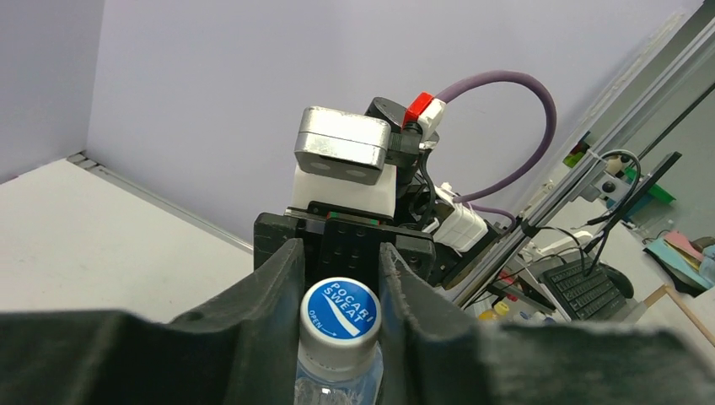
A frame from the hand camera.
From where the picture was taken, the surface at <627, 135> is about 689 millimeters away.
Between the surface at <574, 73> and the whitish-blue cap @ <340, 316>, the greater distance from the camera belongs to the surface at <574, 73>.
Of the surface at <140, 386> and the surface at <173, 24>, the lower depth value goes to the surface at <140, 386>.
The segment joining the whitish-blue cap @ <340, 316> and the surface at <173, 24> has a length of 848 millimeters.
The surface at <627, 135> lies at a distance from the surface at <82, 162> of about 1214 millimeters.
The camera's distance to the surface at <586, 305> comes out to 693 millimeters.
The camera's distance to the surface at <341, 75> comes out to 763 millimeters.
